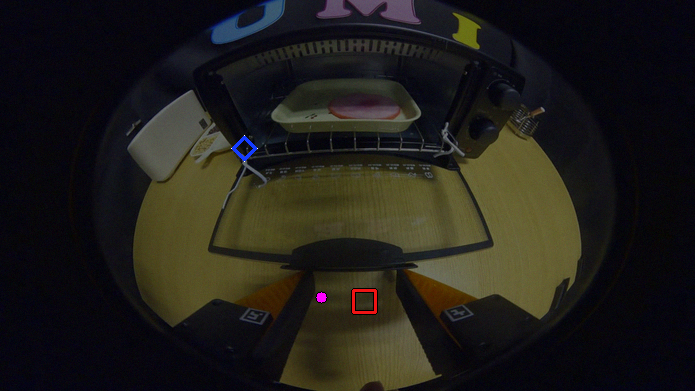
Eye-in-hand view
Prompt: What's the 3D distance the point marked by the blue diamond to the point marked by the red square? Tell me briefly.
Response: Estimated: 9.5 inches.

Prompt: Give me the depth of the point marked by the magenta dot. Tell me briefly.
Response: Around 5.8 inches.

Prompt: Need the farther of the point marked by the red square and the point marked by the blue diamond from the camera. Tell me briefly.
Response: It would be the point marked by the blue diamond.

